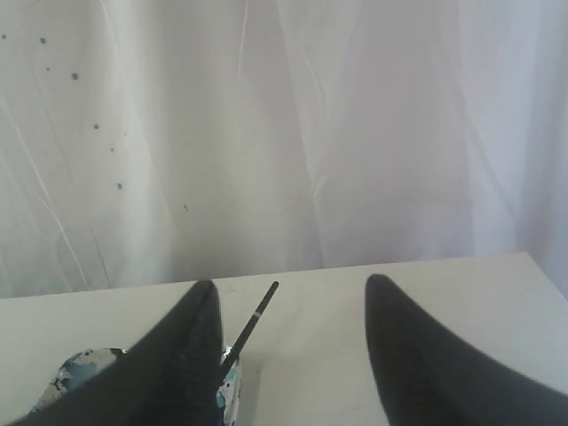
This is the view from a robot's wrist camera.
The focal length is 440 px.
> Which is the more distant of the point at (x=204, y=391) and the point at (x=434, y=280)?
the point at (x=434, y=280)
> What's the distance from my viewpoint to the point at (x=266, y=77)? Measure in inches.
about 25.1 inches
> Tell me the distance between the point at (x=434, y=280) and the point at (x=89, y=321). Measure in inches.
about 20.4 inches
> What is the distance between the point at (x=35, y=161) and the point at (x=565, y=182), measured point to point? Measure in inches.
about 33.2 inches
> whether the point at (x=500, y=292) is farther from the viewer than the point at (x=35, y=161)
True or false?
false
